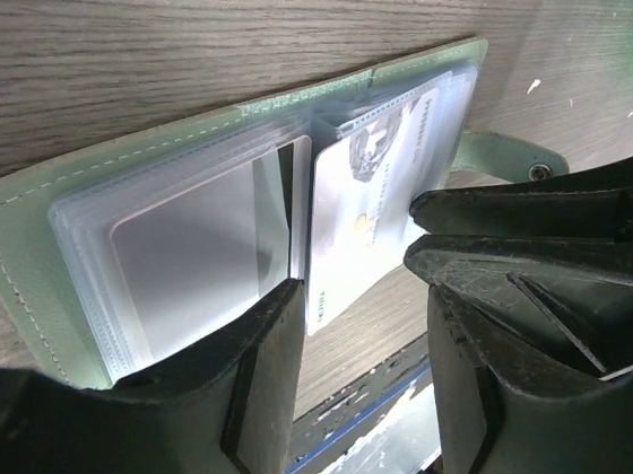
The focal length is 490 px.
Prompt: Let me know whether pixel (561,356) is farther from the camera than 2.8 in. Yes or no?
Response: Yes

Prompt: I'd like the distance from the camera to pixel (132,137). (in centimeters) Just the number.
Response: 10.7

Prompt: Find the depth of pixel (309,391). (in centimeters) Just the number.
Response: 26.3

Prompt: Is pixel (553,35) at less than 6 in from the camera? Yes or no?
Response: No

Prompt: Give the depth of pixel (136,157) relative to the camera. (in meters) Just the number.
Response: 0.109

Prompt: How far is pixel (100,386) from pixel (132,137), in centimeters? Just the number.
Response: 7.3

